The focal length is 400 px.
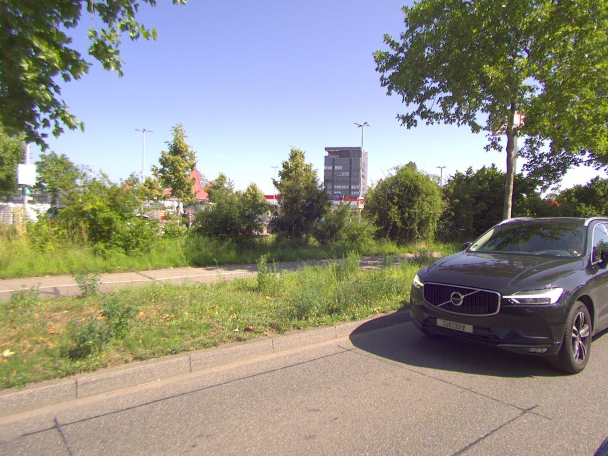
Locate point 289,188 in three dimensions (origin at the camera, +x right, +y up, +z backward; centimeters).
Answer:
(-64, 163, -1734)

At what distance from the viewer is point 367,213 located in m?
19.9

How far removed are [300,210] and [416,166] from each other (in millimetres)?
7308

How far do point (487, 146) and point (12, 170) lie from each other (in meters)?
28.8

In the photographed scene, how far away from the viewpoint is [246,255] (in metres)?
14.1

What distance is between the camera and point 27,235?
1162cm

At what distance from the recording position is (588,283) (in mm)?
4156

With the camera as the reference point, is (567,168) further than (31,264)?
Yes

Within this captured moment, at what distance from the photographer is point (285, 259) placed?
14.4 m

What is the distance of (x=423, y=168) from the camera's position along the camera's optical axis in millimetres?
19155

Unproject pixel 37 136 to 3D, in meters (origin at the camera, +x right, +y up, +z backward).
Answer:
(-3.97, 1.32, -6.04)

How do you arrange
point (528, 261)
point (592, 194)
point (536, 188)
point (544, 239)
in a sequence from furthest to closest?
point (592, 194), point (536, 188), point (544, 239), point (528, 261)

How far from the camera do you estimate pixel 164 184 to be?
833 inches

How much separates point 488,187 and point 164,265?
20.6 metres

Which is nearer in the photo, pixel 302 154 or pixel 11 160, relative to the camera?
pixel 302 154

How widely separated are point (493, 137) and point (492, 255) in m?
10.5

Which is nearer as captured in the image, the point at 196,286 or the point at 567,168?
the point at 196,286

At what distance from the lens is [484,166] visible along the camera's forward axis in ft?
88.8

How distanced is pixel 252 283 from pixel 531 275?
538 centimetres

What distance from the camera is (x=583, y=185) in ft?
139

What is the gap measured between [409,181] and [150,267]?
13039mm

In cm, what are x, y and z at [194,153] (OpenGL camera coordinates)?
(-592, 391, -2180)

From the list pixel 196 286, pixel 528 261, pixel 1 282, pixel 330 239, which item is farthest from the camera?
pixel 330 239
